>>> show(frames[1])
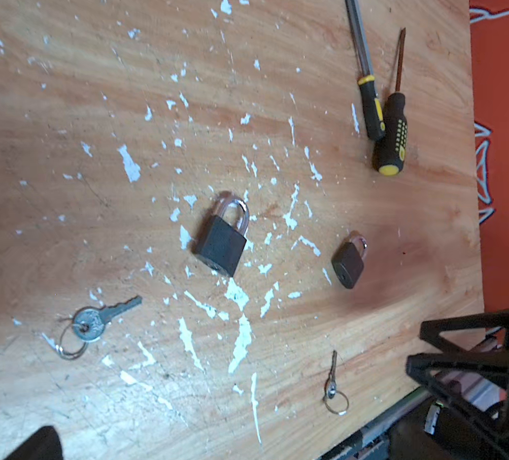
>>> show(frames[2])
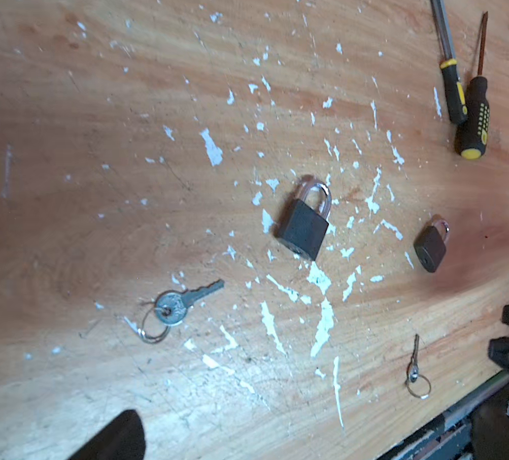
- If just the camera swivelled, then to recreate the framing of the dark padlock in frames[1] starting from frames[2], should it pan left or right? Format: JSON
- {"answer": "right"}
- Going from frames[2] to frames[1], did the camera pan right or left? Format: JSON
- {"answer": "right"}
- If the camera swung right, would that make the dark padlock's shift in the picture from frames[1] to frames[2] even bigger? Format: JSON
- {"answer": "no"}
